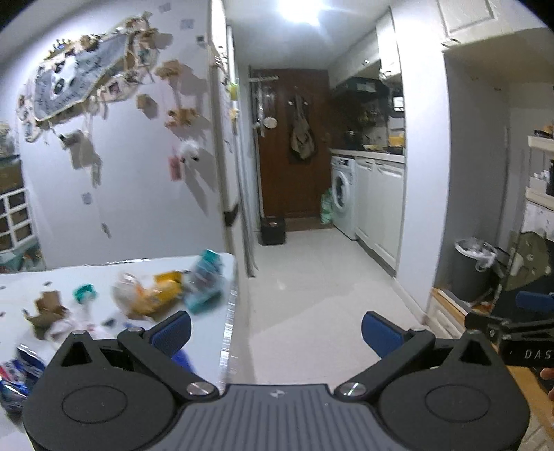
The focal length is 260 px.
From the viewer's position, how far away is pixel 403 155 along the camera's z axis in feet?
4.649

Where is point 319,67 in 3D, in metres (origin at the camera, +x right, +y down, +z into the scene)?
(0.517, -2.238, 2.502)

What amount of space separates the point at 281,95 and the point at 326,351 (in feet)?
9.183

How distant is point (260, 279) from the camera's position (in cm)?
200.1

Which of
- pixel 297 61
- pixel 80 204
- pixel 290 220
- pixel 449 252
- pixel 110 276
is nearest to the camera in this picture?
pixel 110 276

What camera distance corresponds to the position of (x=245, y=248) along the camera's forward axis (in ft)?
6.199

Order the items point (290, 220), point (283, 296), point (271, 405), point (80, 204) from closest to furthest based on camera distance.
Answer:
point (271, 405) < point (80, 204) < point (283, 296) < point (290, 220)

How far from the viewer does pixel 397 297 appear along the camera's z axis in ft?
5.337

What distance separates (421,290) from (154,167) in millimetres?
1550

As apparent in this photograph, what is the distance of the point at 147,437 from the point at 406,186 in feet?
5.513

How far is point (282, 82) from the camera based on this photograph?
2627 mm

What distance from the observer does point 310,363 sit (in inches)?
46.87

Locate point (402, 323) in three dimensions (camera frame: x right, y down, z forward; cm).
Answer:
(75.6, 41.5, 138.3)

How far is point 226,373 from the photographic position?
27.5cm

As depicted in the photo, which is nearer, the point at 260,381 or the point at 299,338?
the point at 260,381

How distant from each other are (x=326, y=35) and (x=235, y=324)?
237.7cm

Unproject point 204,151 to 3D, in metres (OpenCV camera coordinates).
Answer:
(-0.292, -0.416, 0.972)

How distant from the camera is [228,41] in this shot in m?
1.289

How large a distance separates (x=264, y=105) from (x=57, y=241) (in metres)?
2.595

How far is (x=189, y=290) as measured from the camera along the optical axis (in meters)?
0.413

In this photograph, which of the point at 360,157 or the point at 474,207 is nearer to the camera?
the point at 474,207

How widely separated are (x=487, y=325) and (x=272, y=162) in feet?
9.999

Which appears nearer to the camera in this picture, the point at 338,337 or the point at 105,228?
the point at 105,228
